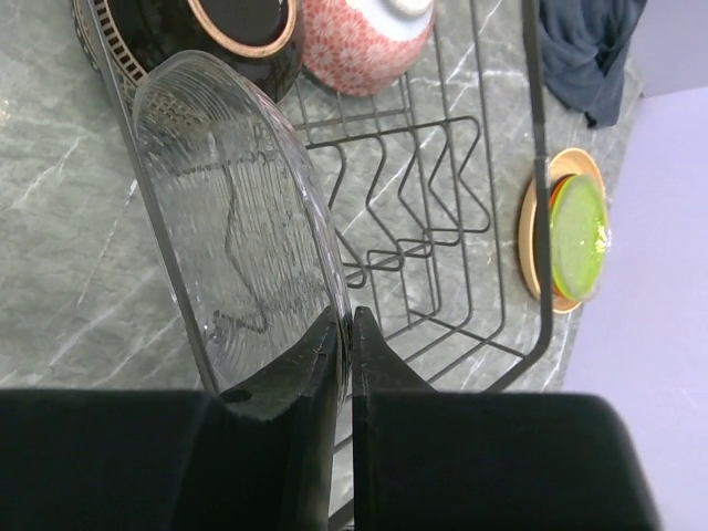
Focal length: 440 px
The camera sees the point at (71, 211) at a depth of 23 cm.
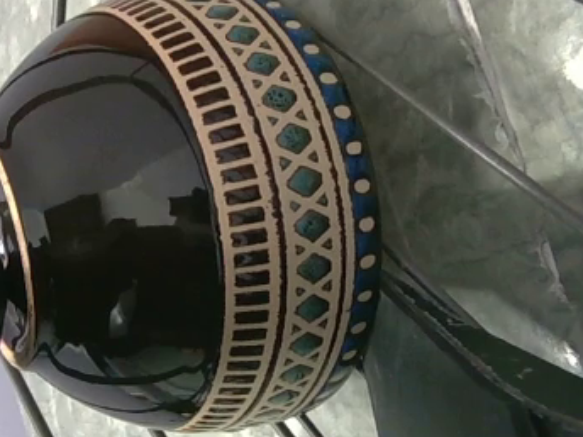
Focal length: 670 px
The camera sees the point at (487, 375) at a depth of 9 cm.
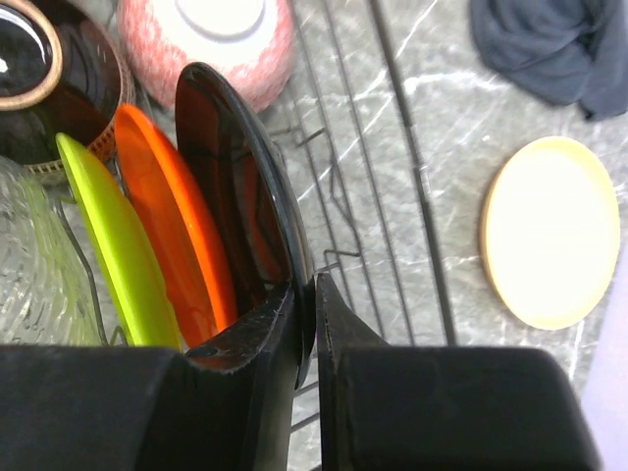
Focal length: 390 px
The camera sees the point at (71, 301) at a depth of 16 cm.
